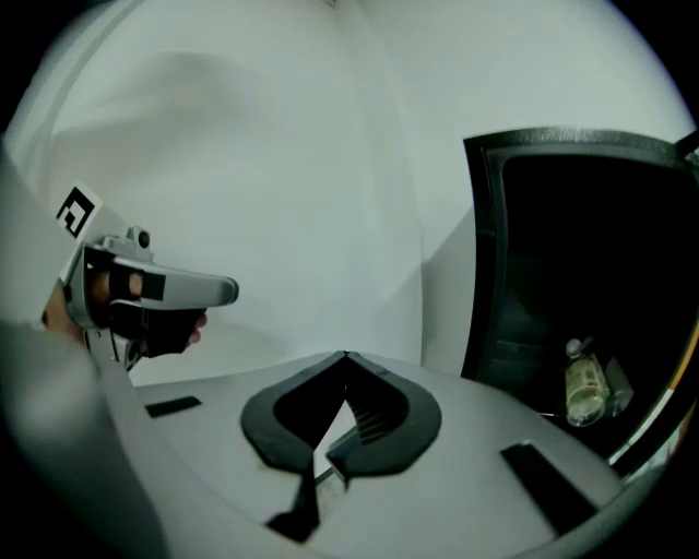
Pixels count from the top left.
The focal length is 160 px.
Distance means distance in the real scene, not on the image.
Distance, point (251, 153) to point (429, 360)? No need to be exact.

Measured in 3D, the distance from point (251, 153) to point (429, 360) is 894 millimeters.

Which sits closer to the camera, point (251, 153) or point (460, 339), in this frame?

Between point (251, 153) and point (460, 339), the lens is nearest to point (251, 153).

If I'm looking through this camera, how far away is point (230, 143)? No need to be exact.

The estimated depth of point (230, 143) from the camera is 249 millimeters.

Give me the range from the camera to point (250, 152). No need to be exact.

In camera coordinates, point (250, 152) has a depth of 282 millimeters.

